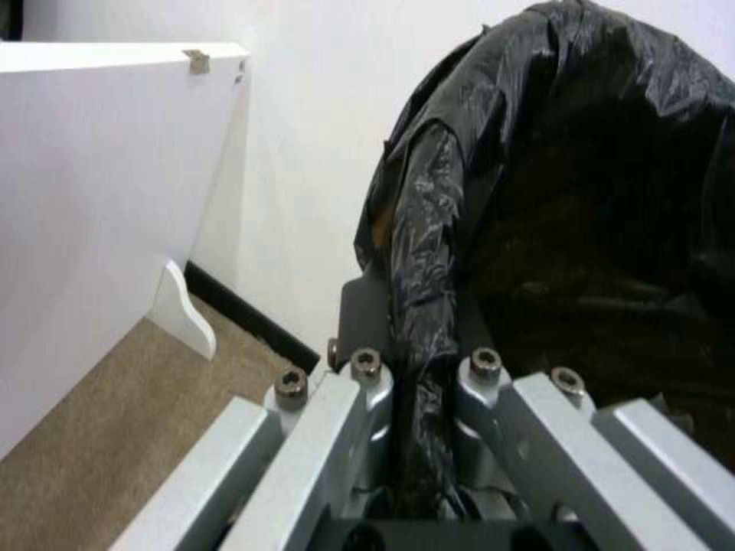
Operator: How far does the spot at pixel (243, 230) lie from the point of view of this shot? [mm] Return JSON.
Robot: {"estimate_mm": 766}
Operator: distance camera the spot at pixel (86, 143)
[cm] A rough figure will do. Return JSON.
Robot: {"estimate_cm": 38}
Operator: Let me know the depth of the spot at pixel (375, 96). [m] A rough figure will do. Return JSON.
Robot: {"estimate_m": 0.61}
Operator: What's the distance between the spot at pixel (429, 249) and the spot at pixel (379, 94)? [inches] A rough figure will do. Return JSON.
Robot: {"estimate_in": 21}
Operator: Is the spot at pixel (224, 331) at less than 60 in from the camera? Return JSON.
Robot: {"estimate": true}
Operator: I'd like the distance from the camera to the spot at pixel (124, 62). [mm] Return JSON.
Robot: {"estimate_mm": 376}
